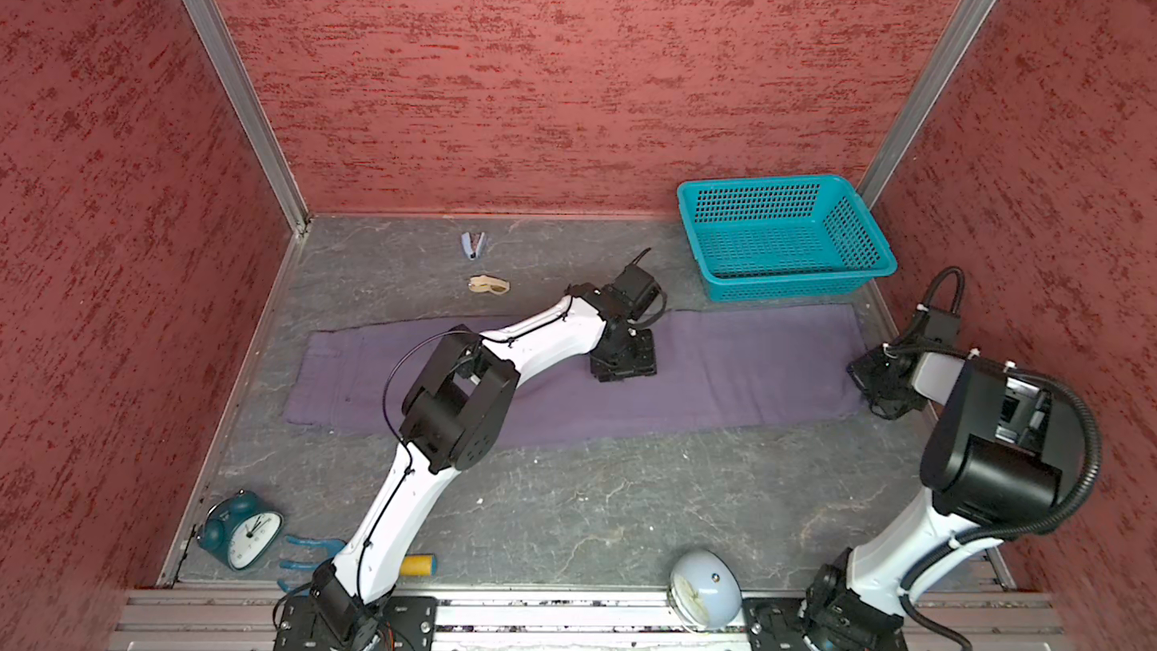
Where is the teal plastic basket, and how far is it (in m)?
(783, 234), 1.214 m
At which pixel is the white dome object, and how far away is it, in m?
(702, 584), 0.716 m
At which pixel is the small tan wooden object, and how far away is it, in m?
(482, 283), 1.104 m
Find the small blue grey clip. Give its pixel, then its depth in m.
(471, 242), 1.171 m
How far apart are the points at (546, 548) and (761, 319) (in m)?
0.562
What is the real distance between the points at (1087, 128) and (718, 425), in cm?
62.7
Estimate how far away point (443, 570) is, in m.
0.804
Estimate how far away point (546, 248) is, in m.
1.191
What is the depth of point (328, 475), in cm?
88.5
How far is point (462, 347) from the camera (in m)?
0.600
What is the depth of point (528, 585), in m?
0.796
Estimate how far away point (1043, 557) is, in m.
0.796
